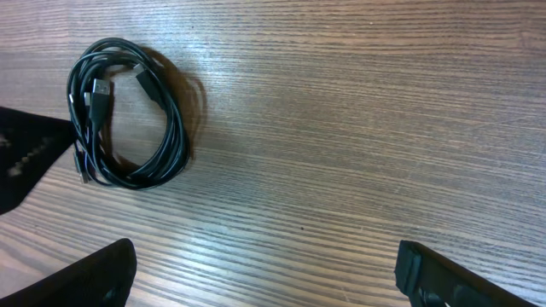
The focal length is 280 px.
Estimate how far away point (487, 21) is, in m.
0.169
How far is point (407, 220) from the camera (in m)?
0.201
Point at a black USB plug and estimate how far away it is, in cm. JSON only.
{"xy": [99, 107], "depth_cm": 25.9}
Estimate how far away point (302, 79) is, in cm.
20.8
